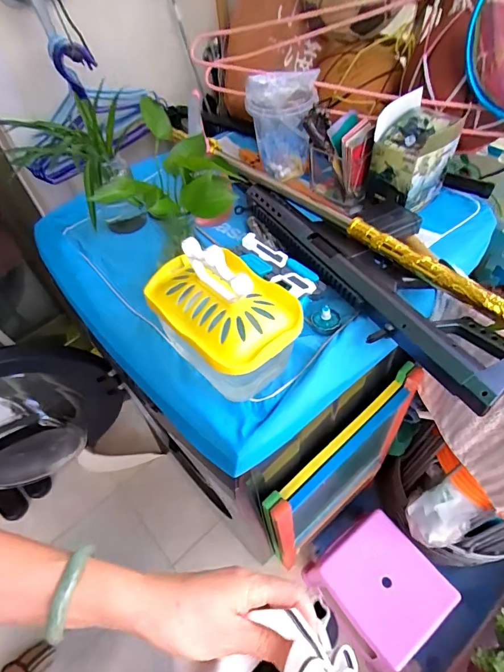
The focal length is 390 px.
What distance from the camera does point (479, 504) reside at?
780 mm

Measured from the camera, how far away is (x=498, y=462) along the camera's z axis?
589mm

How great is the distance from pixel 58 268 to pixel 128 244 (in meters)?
0.123

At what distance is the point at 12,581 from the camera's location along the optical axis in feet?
0.907

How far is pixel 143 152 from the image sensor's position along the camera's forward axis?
2.808 feet

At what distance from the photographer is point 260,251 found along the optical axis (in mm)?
601

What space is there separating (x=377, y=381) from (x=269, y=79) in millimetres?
547

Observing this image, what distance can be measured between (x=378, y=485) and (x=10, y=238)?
4.013ft

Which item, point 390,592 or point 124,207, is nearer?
point 124,207

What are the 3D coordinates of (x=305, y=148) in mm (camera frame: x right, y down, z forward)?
(97, -339, 706)

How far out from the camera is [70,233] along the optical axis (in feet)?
2.306

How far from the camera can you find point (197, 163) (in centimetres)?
49.0

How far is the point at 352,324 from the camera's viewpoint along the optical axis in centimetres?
51.8

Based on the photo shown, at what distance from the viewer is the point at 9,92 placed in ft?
2.766

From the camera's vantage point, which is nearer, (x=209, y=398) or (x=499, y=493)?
(x=209, y=398)

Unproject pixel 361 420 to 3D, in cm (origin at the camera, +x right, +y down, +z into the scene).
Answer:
(19.3, 14.9, 69.0)

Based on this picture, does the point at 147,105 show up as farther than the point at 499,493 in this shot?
No

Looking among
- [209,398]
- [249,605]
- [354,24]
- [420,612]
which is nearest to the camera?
[249,605]

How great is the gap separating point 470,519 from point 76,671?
100.9 centimetres

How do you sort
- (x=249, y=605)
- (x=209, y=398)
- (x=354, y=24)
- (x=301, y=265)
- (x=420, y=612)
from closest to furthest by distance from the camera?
(x=249, y=605)
(x=209, y=398)
(x=301, y=265)
(x=354, y=24)
(x=420, y=612)

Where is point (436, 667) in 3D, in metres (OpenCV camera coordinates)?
(0.450, 0.809, 0.954)

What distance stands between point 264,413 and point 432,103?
0.572m

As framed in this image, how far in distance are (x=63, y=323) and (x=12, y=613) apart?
122.3 centimetres
